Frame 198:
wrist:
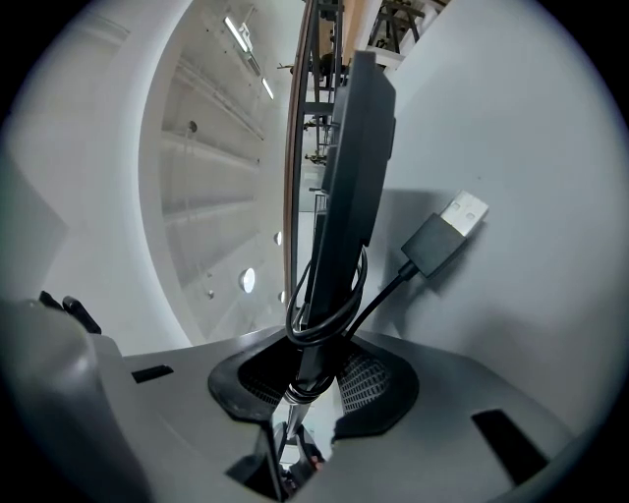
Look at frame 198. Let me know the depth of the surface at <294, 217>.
Its depth is about 81.6 centimeters.
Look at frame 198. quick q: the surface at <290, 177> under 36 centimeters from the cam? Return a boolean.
false
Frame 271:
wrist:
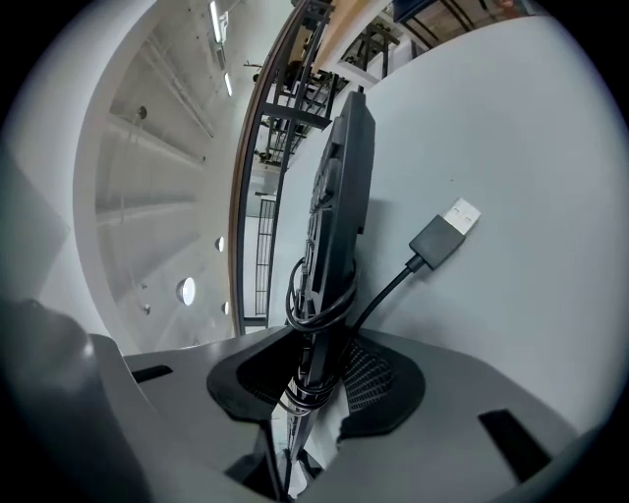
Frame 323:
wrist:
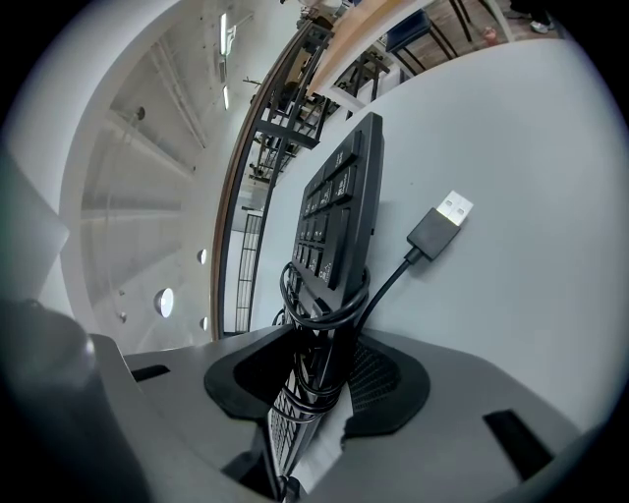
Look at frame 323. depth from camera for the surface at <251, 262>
Depth: 520.2 centimeters.
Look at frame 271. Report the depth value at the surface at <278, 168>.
Its depth is about 500.2 centimeters.
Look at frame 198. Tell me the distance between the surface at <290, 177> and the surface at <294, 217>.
Straight line: 21.8 centimeters.
